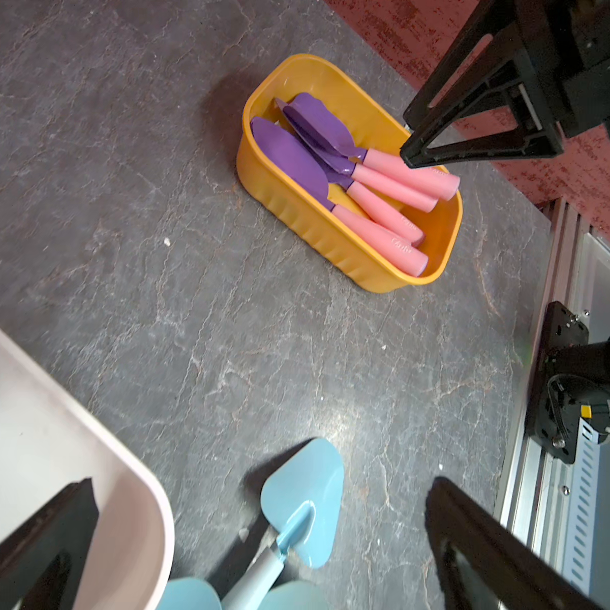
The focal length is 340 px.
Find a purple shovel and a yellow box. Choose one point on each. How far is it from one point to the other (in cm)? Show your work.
Purple shovel: at (327, 130), depth ≈ 39.4 cm
Yellow box: at (303, 72), depth ≈ 37.4 cm
Gap across the image ≈ 5.8 cm
Depth gap = 39.4 - 37.4 = 2.0 cm
Straight-line distance = √(gap across the image² + depth gap²) = √(5.8² + 2.0²) = 6.1 cm
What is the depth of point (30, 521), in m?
0.078
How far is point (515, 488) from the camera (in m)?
0.380
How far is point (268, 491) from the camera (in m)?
0.268
